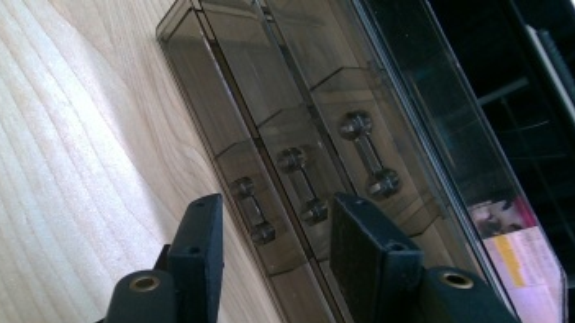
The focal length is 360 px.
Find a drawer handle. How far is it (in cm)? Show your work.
Pixel: (356, 125)
Opposite edges: (348, 113), (388, 196)
Apparent size = √((388 - 348)² + (196 - 113)²) = 92 px
Actual size ≈ 3.5 cm
Depth = focal length × actual size / apparent size = 360 × 3.5 / 92 = 13.7 cm
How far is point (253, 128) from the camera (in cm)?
17.4
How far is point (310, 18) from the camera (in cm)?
14.3
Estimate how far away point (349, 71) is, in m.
0.138
